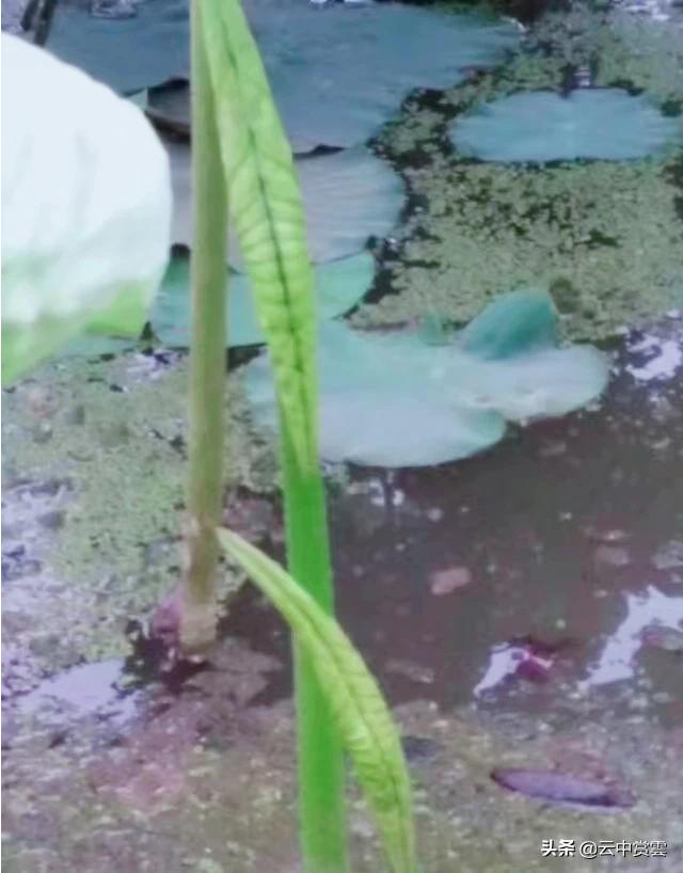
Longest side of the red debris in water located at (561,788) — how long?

roughly 6 cm

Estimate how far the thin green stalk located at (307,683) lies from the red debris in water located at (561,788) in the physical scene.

roughly 24 cm

